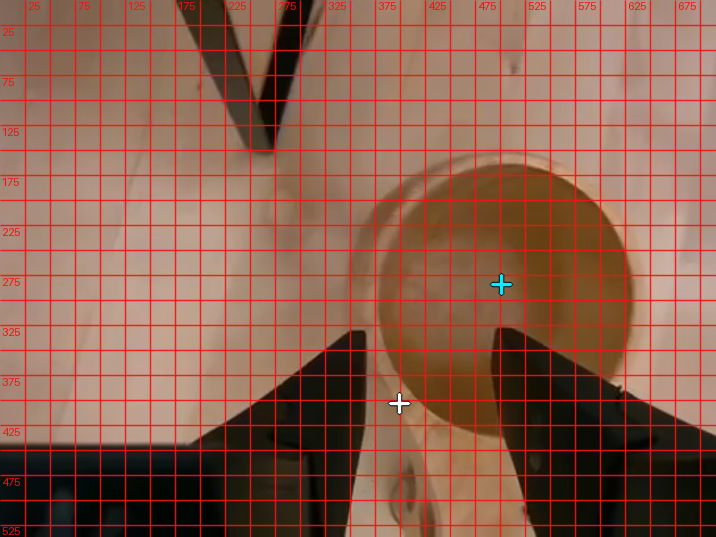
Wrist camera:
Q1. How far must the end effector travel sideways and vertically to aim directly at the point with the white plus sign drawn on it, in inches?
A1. It needs 0.2 inches left and 1.1 inches down.

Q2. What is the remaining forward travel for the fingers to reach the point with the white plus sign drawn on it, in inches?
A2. I'd say 0.8 inches.

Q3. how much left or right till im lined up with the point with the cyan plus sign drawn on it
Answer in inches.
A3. It comes to 1.6 inches right.

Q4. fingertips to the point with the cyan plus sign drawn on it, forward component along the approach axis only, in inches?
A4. Roughly 3.6 inches.

